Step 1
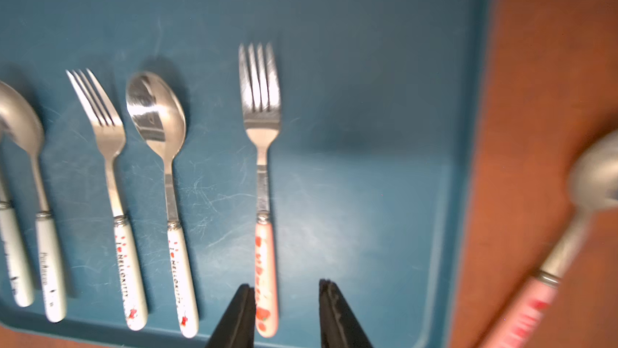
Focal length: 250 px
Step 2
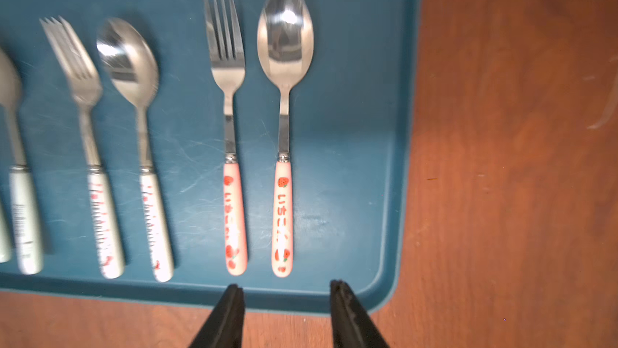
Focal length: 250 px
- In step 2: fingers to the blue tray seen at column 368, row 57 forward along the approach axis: 11.2 centimetres.
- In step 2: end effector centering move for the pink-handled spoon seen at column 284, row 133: 0.6 centimetres left; 2.6 centimetres up.
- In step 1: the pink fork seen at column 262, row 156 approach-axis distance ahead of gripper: 8.2 centimetres.
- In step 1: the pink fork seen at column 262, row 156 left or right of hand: Left.
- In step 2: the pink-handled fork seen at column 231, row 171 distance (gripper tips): 9.9 centimetres.
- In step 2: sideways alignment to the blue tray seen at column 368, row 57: 5.0 centimetres right.
